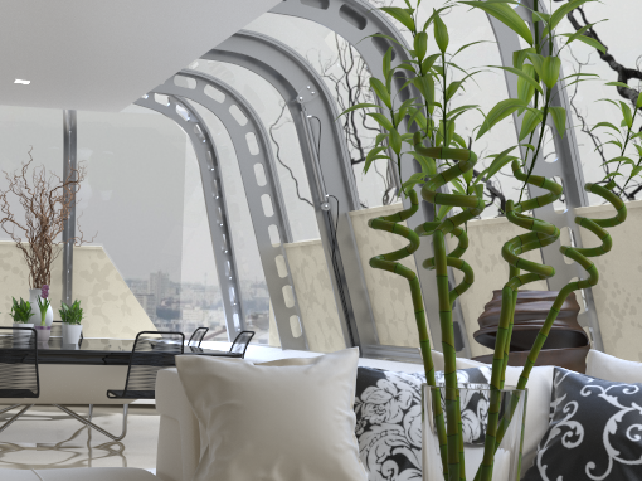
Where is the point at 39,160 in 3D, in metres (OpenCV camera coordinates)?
(-2.95, -0.83, 11.84)

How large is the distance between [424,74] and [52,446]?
6.96m

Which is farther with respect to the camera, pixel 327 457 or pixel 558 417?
pixel 558 417

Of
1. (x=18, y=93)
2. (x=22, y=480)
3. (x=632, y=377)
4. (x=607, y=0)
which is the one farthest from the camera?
(x=18, y=93)

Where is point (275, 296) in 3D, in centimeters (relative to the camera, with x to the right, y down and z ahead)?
(-44, 54, 1062)

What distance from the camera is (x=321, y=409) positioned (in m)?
3.42

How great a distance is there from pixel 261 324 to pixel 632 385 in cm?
842

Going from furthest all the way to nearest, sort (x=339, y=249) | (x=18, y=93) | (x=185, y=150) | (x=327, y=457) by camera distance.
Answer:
(x=185, y=150)
(x=18, y=93)
(x=339, y=249)
(x=327, y=457)

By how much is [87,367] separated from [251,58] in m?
2.76

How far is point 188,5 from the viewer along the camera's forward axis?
22.5ft

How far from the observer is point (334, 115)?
358 inches

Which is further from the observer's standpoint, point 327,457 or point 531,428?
point 531,428

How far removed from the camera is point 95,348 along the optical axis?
8247mm

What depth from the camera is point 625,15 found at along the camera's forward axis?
577 centimetres

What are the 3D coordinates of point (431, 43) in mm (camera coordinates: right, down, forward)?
(726, -1291, 7459)

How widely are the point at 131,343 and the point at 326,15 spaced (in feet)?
12.1

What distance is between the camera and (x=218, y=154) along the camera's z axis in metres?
11.9

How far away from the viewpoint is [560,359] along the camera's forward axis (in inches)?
208

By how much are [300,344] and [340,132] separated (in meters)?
2.47

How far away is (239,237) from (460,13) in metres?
5.41

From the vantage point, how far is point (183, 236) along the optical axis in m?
12.2

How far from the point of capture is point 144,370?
25.1 feet
